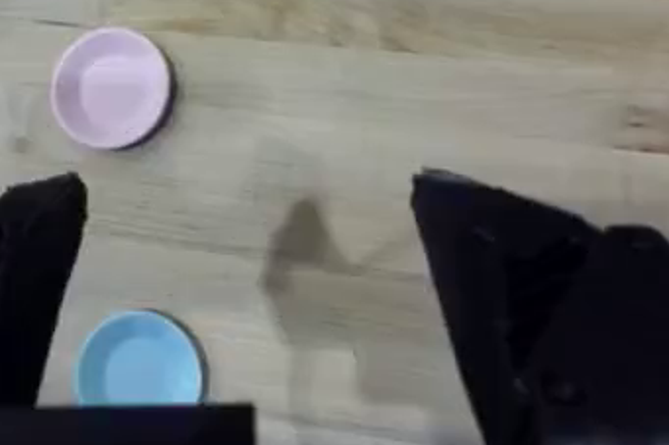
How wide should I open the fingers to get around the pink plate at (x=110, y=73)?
about 7.9cm
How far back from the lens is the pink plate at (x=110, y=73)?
about 46.6cm
